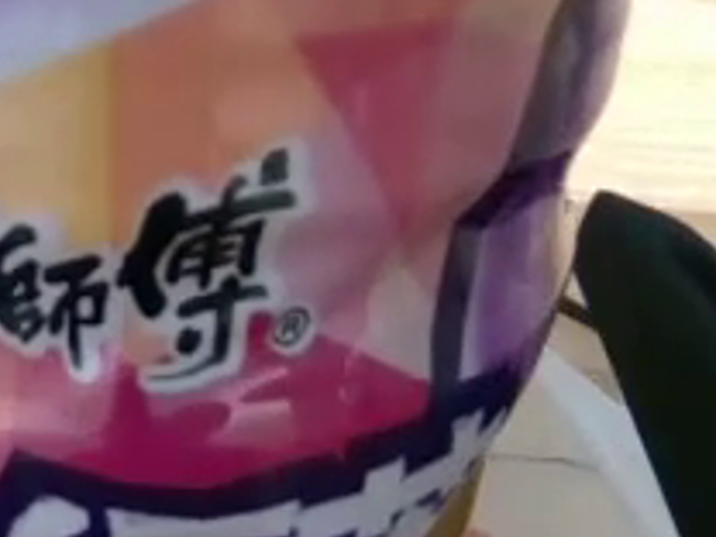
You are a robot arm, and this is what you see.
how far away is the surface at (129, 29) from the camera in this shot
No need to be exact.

49 millimetres

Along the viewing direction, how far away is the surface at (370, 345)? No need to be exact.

63 millimetres

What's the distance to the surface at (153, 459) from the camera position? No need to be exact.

60 millimetres

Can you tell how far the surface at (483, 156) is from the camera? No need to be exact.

61 millimetres

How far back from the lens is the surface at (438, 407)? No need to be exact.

67 millimetres

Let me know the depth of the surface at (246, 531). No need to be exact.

65 millimetres

